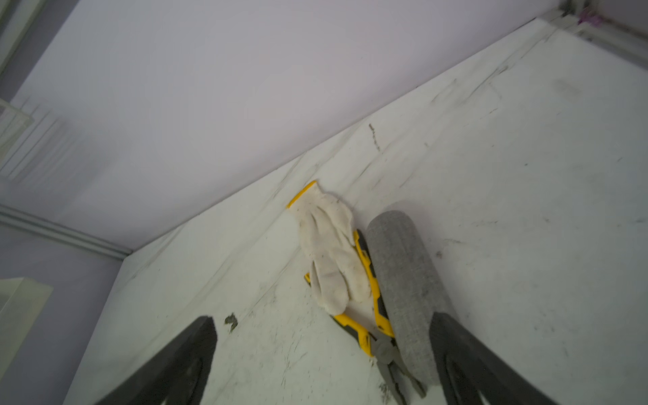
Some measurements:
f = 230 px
nearer to lens (pixel <575, 30> / pixel <115, 243>): pixel <575, 30>
pixel <249, 52> distance from viewpoint (meters): 0.354
pixel <279, 71> depth value (meters): 0.378
farther from camera (pixel <333, 83> vs pixel <585, 292>): pixel <333, 83>
pixel <256, 285> / pixel <575, 30> distance (meters): 0.566
dist pixel <249, 52> to pixel <333, 83> (meters): 0.143
pixel <256, 285> distance from viewpoint (meters): 0.375
